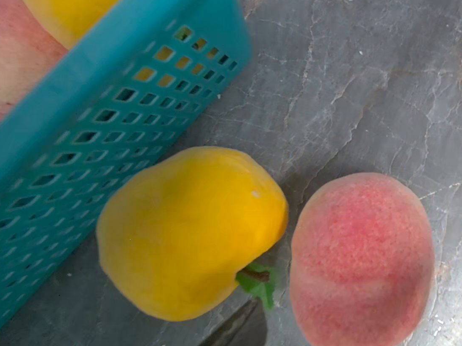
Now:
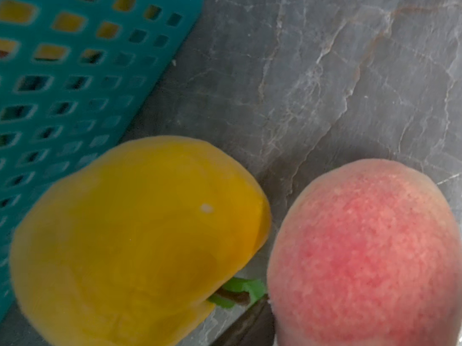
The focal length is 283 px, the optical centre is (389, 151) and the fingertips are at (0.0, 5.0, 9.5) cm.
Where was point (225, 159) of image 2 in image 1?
[261, 169]
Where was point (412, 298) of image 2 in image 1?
[403, 253]
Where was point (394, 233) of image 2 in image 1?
[393, 211]
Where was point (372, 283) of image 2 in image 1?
[379, 240]
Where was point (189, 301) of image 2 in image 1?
[233, 265]
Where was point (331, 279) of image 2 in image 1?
[352, 236]
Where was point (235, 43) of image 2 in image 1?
[270, 85]
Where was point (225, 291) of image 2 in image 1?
[251, 271]
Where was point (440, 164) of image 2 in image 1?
[420, 184]
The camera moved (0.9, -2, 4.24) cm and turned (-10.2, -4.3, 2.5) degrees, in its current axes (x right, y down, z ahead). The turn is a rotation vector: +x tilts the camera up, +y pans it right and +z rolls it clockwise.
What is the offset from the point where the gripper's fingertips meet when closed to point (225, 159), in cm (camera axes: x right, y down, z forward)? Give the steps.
In image 1: (261, 169)
Lens distortion: small
Corrected for the turn = (261, 169) rotated by (10.2, 4.3, -2.5) degrees = (285, 124)
Parallax in x = 285 - 225 = 60 px
Pixels from centre = 285 - 389 = -104 px
Depth = (focal length * move right - pixels from centre * move ahead) / parallax = (283 * 0.9 - (-104) * 4.24) / 60 = (254.7 - (-440.96)) / 60 = 695.66 / 60 = 11.6 cm
Right of the camera = (x - centre x) * depth / focal length = (225 - 389) * 11.6 / 283 = -6.7 cm
Down from the camera = (y - centre y) * depth / focal length = (159 - 151) * 11.6 / 283 = 0.3 cm
From the fingertips = (right, down, depth) - fingertips = (-6.7, 0.3, 11.6) - (0.0, 5.0, 9.5) = (-6.7, -4.7, 2.1) cm
Is that point where the fingertips would close? no
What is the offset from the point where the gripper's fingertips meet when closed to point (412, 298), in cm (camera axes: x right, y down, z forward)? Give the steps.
In image 1: (403, 253)
Lens distortion: small
Corrected for the turn = (403, 253) rotated by (10.2, 4.3, -2.5) degrees = (427, 198)
Parallax in y = 198 - 298 = -100 px
Pixels from centre = 198 - 151 = 47 px
Depth = (focal length * move down - pixels from centre * move ahead) / parallax = (283 * (-2) - 47 * 4.24) / (-100) = (-566 - 199.28) / (-100) = -765.28 / (-100) = 7.7 cm
Right of the camera ≈ 0.6 cm
Down from the camera ≈ 3.7 cm
From the fingertips = (right, down, depth) - fingertips = (0.6, 3.7, 7.7) - (0.0, 5.0, 9.5) = (0.6, -1.3, -1.8) cm
Is that point where the fingertips would close? no
